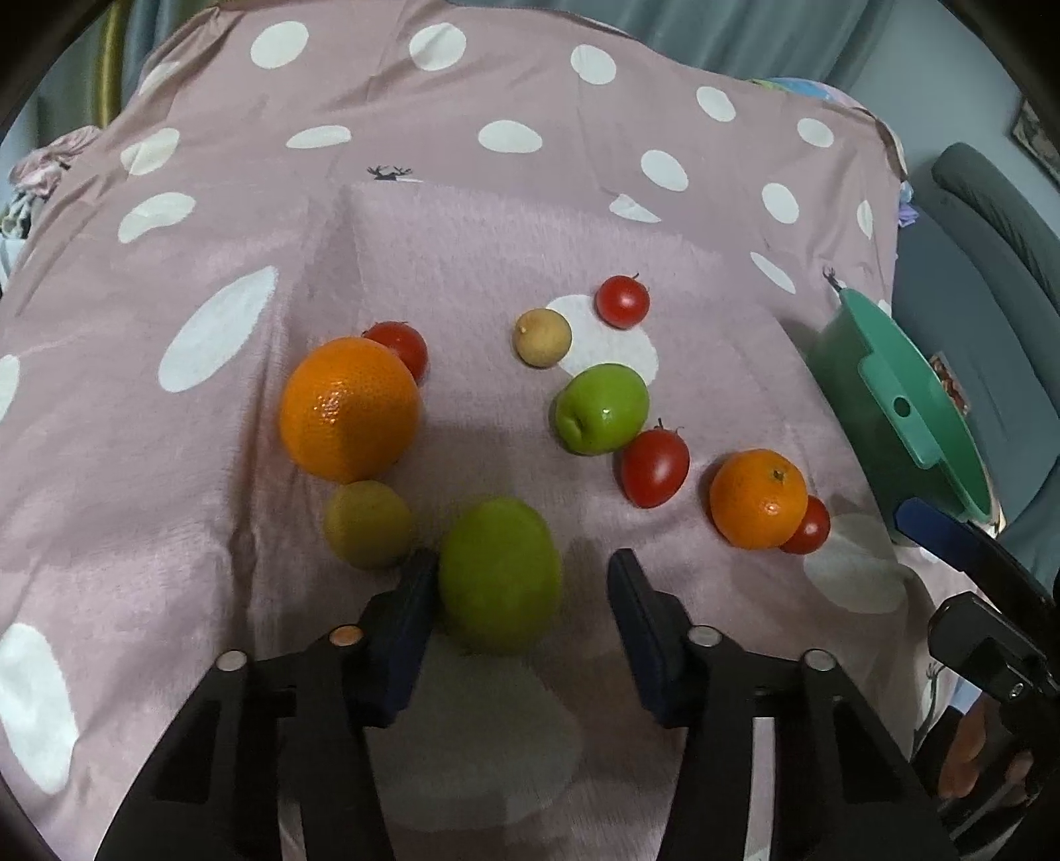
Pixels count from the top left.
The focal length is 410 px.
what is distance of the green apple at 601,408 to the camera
It's about 14.7 cm away.

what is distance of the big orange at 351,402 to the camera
It's about 10.5 cm away.

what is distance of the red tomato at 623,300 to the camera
It's about 20.6 cm away.

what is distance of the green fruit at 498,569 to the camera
It's about 9.8 cm away.

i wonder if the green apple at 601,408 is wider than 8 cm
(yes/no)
No

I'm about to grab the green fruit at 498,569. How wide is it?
3.2 cm, roughly.

